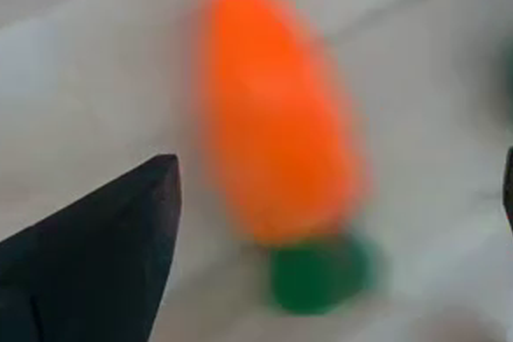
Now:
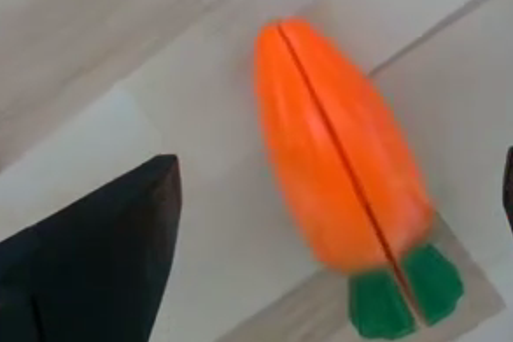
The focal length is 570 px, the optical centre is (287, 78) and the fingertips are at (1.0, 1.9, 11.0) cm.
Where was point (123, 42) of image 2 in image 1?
out of view
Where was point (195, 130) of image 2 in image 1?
[115, 87]
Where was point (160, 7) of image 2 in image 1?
out of view
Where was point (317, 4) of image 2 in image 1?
out of view
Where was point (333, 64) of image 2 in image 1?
[295, 24]
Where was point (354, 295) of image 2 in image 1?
[277, 270]
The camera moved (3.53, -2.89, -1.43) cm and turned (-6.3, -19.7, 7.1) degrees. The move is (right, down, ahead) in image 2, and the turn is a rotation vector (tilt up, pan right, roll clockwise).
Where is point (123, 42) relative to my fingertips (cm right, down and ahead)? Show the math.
In image 1: out of view, so can't triangulate
Estimated depth ≈ 17.4 cm
Right of the camera = (x - centre x) × depth / focal length = (123 - 287) × 17.4 / 570 = -5.0 cm
Down from the camera = (y - centre y) × depth / focal length = (42 - 78) × 17.4 / 570 = -1.1 cm
From the fingertips = (right, down, depth) - fingertips = (-5.0, -1.1, 17.4) - (1.0, 1.9, 11.0) = (-6.0, -3.0, 6.4) cm
Between the fingers? no
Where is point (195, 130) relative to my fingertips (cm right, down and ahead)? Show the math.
In image 1: (115, 87)
Lens distortion: small
With the camera's turn undone = (115, 87) rotated by (6.3, 19.7, -7.1) degrees = (314, 33)
Parallax in x = 314 - 195 = 119 px
Pixels from centre = 314 - 287 = 27 px
Depth = (focal length × move right - pixels from centre × move ahead) / parallax = (570 × 3.53 - 27 × (-1.43)) / 119 = (2012.1 - (-38.61)) / 119 = 2050.71 / 119 = 17.2 cm
Right of the camera = (x - centre x) × depth / focal length = (195 - 287) × 17.2 / 570 = -2.8 cm
Down from the camera = (y - centre y) × depth / focal length = (130 - 78) × 17.2 / 570 = 1.6 cm
From the fingertips = (right, down, depth) - fingertips = (-2.8, 1.6, 17.2) - (1.0, 1.9, 11.0) = (-3.8, -0.3, 6.2) cm
Between the fingers? no
